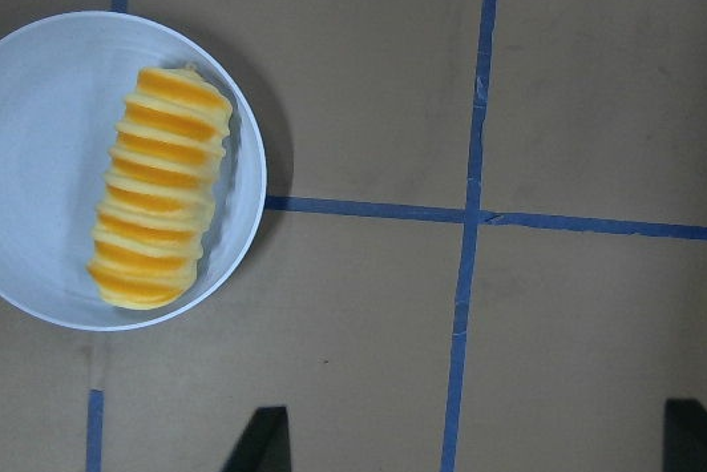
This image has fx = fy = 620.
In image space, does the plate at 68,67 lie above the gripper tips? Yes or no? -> yes
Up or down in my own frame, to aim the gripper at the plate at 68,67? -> up
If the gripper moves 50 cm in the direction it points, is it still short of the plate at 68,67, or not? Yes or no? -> no
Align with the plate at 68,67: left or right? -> left
